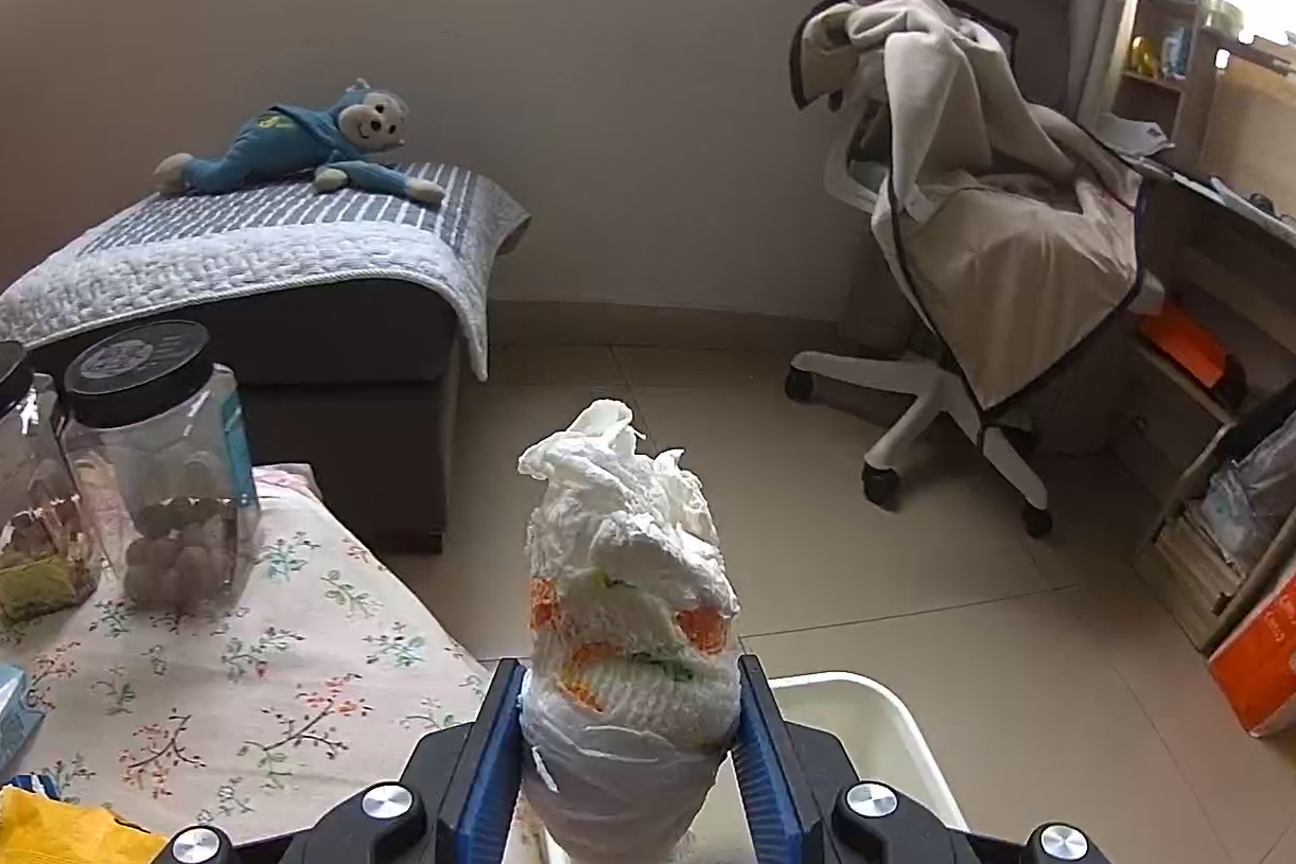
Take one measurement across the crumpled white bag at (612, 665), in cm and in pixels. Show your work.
True size ≈ 3.2 cm
Opposite edges: (533, 667), (739, 664)
Size in pixels = √((739 - 533)² + (667 - 664)²) = 206 px
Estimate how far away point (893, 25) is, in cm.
66.6
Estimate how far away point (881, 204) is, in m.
0.700
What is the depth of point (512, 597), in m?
0.751
